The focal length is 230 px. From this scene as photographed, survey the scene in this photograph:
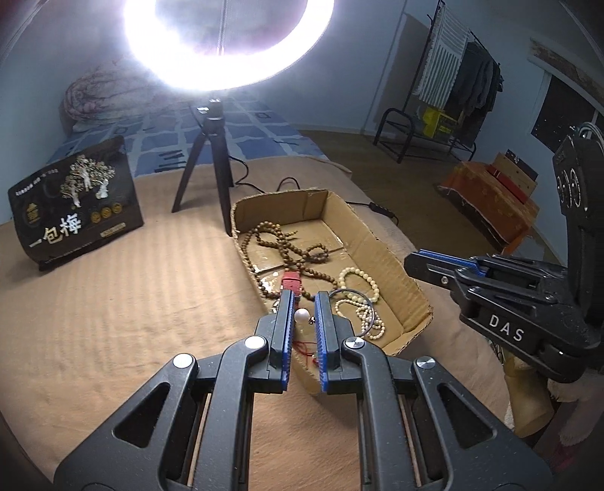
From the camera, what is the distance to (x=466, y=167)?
1226 millimetres

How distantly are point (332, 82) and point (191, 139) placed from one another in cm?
144.1

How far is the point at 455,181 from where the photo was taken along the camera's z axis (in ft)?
4.367

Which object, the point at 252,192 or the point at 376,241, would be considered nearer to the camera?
the point at 376,241

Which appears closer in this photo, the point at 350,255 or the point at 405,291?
the point at 405,291

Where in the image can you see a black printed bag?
(76, 204)

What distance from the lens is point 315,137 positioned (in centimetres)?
169.7

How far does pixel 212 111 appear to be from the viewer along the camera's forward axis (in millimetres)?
268

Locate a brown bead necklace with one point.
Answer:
(287, 246)

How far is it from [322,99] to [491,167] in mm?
1459

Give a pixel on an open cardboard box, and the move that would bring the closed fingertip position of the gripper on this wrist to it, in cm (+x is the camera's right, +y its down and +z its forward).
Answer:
[379,246], offset (10.8, -2.3, 18.1)

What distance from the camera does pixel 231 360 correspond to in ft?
0.222

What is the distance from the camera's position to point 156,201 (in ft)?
1.209

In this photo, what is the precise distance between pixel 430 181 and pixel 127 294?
1909 mm

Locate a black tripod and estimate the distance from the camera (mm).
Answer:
[215, 151], 299 mm

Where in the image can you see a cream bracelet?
(359,278)

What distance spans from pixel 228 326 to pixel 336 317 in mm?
190

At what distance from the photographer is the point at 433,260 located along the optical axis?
0.462 ft

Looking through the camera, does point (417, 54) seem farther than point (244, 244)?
Yes

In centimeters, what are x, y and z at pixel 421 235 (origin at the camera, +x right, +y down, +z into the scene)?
(59.8, -1.4, 106.3)

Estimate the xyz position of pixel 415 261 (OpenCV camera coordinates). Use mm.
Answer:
(82, 17, 153)

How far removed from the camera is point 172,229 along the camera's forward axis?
13.11 inches

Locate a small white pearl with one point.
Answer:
(302, 315)
